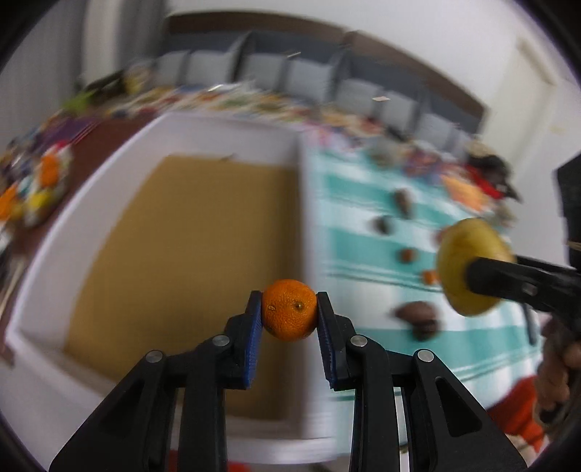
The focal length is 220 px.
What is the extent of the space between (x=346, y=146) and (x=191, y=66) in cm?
114.6

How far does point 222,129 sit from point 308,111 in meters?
0.789

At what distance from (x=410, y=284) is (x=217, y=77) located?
1.410 m

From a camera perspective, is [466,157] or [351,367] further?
[466,157]

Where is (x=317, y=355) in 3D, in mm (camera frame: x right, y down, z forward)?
(22, 86, 150)

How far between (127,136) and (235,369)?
89.0 cm

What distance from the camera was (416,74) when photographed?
1023 millimetres

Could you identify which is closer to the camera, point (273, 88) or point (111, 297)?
point (111, 297)

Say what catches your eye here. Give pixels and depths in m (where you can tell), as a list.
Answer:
- yellow-brown apple (454, 261)
- white tray (91, 189)
- teal-and-white striped cloth (363, 203): 0.455 m

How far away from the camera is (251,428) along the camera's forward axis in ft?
0.473

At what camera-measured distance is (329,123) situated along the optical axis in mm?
958

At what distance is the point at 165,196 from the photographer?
1.131 feet

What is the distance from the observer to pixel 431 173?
59.5 centimetres

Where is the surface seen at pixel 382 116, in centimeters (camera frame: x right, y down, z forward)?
(59.0, -77.2, 115.5)

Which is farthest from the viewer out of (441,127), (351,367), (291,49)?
(441,127)

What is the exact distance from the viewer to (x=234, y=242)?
318mm

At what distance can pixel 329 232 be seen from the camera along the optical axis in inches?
14.91

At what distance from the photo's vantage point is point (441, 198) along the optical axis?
59.0 centimetres
